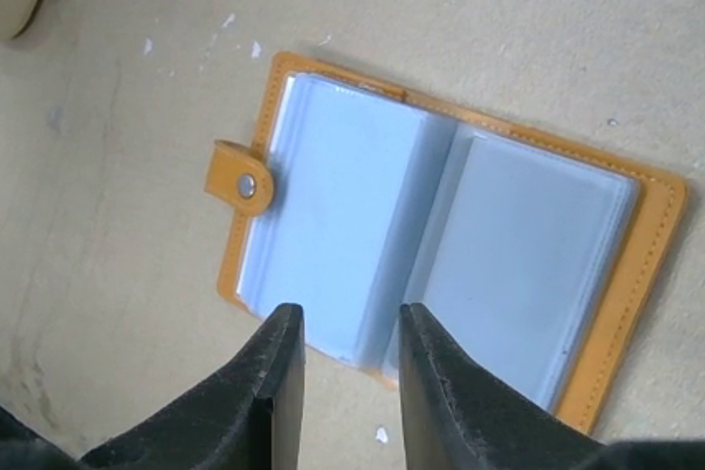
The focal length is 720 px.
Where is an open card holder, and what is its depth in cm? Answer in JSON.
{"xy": [503, 255], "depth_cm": 22.7}
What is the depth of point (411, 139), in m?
0.239
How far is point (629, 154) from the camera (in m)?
0.214
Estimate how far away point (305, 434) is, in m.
0.292
